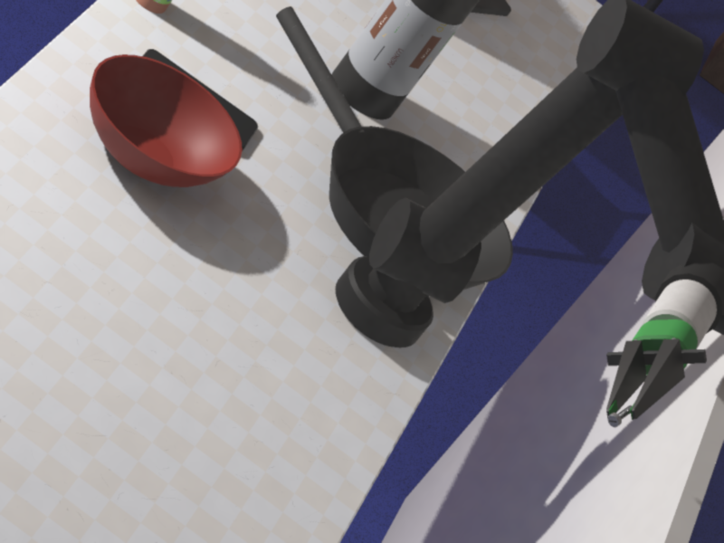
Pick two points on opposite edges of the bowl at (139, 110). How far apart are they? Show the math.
Physical size ≈ 17.2 cm
Opposite edges: (91, 78), (229, 170)
Apparent size = √((229 - 91)² + (170 - 78)²) = 166 px
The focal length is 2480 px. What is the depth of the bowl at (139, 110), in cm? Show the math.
Depth = focal length × physical size / apparent size = 2480 × 17.2 / 166 = 257.0 cm
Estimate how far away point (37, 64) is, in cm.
262.0
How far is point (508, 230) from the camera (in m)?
2.826
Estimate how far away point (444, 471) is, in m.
3.764
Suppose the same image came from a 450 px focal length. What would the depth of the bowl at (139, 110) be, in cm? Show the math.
Depth = focal length × physical size / apparent size = 450 × 17.2 / 166 = 46.6 cm
